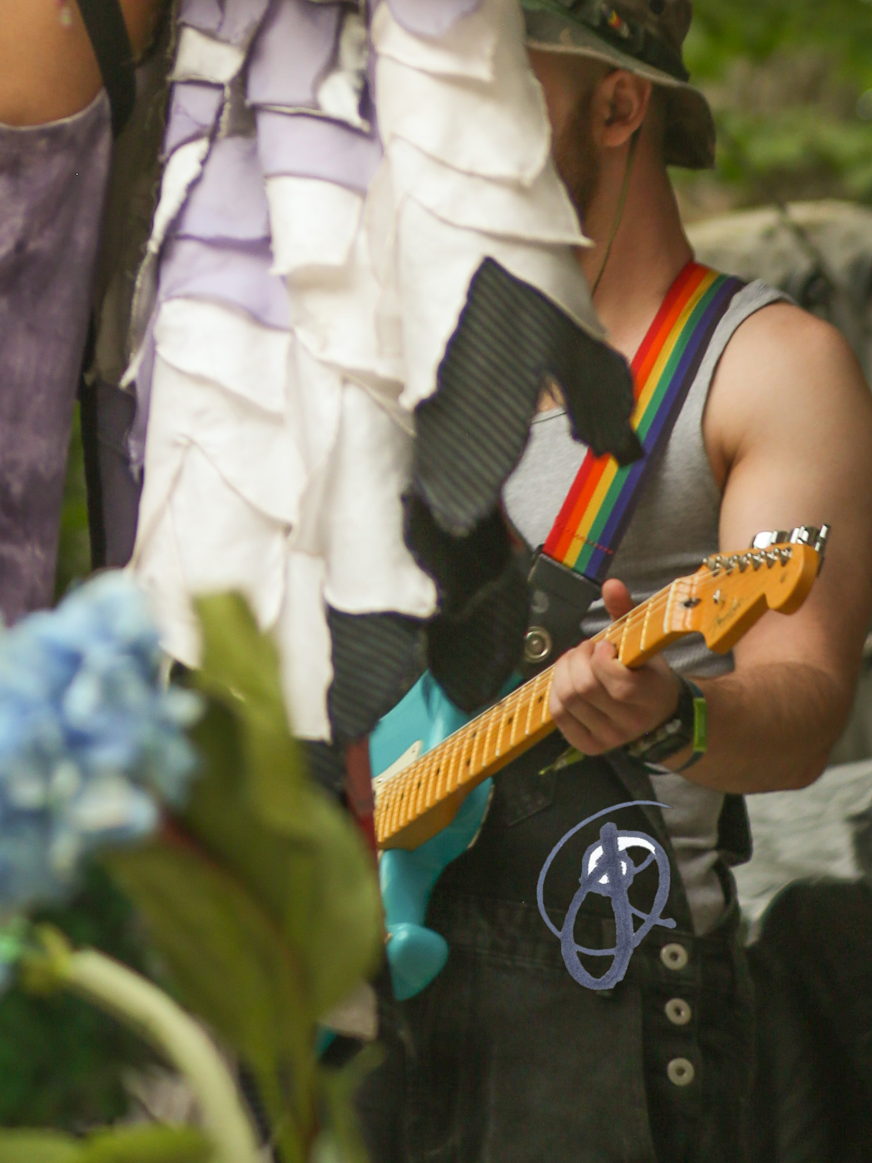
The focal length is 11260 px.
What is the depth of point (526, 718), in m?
6.392
